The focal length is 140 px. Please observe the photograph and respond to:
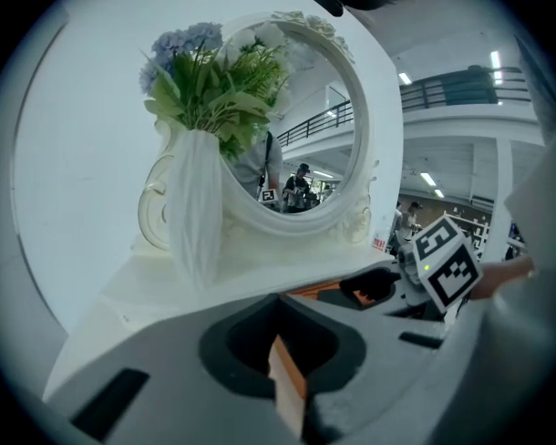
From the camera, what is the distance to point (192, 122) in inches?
5.18

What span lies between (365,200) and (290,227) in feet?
0.99

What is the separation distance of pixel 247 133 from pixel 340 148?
12.082 feet

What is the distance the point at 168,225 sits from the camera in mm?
139

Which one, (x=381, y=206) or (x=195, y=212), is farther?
(x=381, y=206)

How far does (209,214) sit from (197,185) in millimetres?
37

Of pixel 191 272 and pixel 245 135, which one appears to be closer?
pixel 191 272

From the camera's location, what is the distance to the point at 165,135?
17.7cm

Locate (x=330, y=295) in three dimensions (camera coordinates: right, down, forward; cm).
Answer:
(9.0, 12.6, 21.0)

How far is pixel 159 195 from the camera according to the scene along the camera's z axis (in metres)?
0.20

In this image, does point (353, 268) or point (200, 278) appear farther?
point (353, 268)

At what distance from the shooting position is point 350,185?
386 mm

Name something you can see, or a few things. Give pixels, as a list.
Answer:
- thin orange-tan strip (286,394)

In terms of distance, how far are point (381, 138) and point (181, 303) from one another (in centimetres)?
71.0

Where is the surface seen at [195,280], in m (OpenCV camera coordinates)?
(-0.116, 0.081, 0.167)

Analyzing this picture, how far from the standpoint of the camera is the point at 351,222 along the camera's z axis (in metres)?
0.42

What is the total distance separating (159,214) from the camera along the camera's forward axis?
0.20m

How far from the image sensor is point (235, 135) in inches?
7.50
